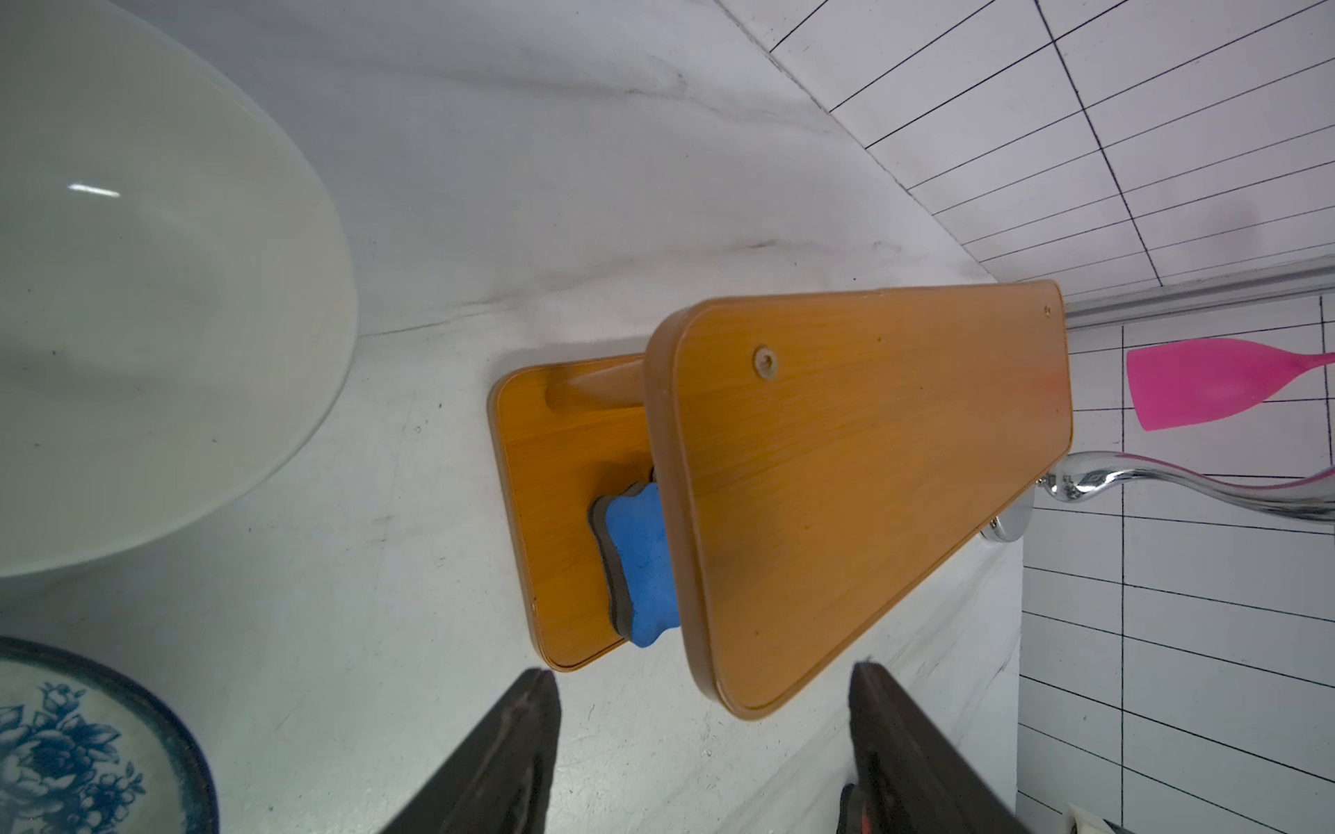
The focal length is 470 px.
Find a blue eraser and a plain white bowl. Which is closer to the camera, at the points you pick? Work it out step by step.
Blue eraser: at (623, 516), depth ≈ 21.9 cm
Plain white bowl: at (178, 297), depth ≈ 15.0 cm
Depths: 15.0 < 21.9
Answer: plain white bowl
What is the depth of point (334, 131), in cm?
18.0
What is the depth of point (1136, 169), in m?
0.429
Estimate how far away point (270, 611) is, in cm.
16.4
